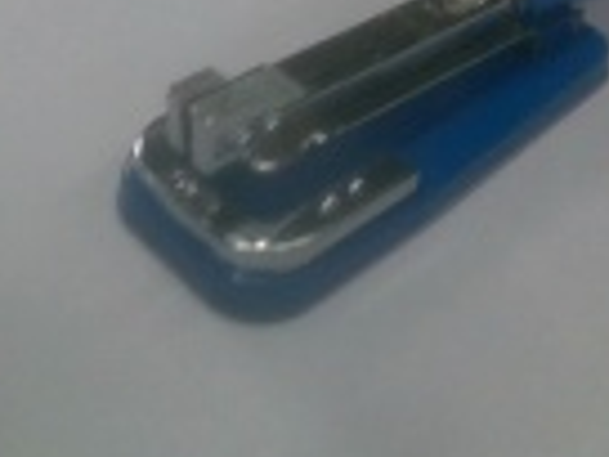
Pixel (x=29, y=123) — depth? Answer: 246 mm
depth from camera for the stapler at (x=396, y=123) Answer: 222 mm
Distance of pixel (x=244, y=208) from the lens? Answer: 204 mm
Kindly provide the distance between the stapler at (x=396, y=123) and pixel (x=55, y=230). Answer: 81 mm
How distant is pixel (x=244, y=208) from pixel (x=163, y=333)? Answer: 30 mm
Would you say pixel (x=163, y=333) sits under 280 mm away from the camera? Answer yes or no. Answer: Yes
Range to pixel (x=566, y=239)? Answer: 223 mm
